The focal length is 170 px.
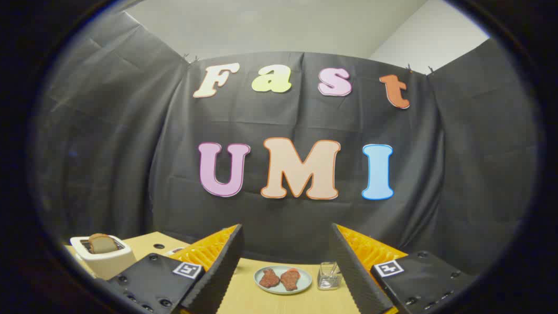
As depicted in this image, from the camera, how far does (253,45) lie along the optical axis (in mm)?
1737

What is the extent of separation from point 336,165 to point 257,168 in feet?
1.265

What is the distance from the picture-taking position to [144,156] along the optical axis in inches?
32.17

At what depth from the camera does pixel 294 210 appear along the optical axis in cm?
76.8

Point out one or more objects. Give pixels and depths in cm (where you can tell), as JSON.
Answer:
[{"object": "brown bread slice", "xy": [101, 242]}, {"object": "pale round plate", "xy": [282, 280], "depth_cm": 45.1}, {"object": "wooden table", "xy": [266, 311]}]

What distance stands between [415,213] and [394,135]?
51.7 centimetres

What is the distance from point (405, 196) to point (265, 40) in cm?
229.4

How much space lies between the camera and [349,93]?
882mm

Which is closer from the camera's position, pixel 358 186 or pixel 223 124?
pixel 358 186

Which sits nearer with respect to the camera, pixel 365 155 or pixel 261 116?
pixel 365 155

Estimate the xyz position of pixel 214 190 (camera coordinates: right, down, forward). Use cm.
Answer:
(-33.4, 19.4, 83.2)

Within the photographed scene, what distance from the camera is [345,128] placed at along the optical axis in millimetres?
834

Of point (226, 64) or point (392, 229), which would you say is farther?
point (226, 64)

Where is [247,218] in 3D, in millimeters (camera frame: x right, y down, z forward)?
(-157, 341, 786)

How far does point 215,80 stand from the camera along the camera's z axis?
40.13 inches

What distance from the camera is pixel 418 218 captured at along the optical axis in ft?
2.097

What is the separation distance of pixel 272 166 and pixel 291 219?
1.003ft

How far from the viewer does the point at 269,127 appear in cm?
88.2
